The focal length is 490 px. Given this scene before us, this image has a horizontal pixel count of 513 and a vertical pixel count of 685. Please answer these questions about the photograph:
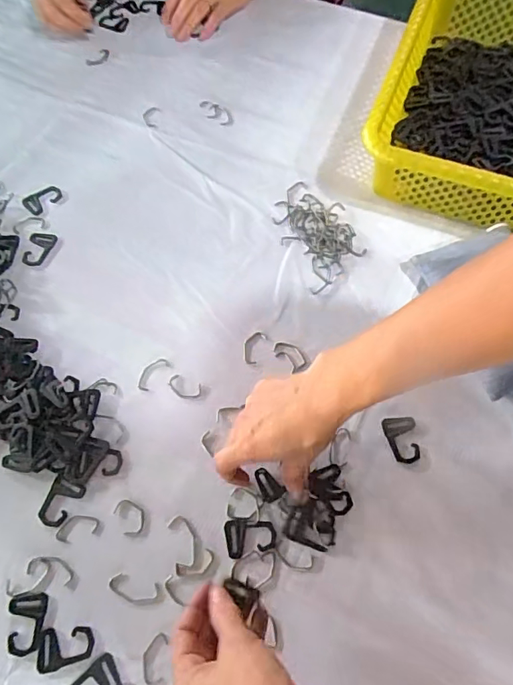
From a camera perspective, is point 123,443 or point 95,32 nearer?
point 123,443

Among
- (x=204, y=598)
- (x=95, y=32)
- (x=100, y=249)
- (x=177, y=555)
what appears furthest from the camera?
(x=95, y=32)

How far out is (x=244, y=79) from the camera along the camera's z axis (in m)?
0.66

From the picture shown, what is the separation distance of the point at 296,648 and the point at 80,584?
0.18m

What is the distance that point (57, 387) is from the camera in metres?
0.47

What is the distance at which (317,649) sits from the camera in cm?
38.4

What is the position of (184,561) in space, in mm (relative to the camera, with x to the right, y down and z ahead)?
(-60, 182, 412)

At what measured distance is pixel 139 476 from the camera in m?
0.44

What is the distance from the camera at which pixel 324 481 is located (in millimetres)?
432

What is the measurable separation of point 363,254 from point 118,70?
429 mm

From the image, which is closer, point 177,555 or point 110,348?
point 177,555

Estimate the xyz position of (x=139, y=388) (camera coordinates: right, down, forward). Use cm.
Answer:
(-11.3, 4.4, 47.7)

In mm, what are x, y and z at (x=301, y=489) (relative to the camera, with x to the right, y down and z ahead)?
(39, 128, 430)

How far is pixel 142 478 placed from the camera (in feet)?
1.45

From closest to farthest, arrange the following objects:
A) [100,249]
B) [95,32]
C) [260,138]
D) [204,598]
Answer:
[204,598]
[100,249]
[260,138]
[95,32]

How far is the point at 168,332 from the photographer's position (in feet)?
1.64

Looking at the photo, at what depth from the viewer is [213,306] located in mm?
510

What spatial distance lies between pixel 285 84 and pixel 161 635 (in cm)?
63.9

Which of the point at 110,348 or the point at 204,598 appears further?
the point at 110,348

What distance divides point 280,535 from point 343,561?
5.5 cm

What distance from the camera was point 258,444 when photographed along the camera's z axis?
1.240ft

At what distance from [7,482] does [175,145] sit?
423mm

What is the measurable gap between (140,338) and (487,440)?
344 millimetres
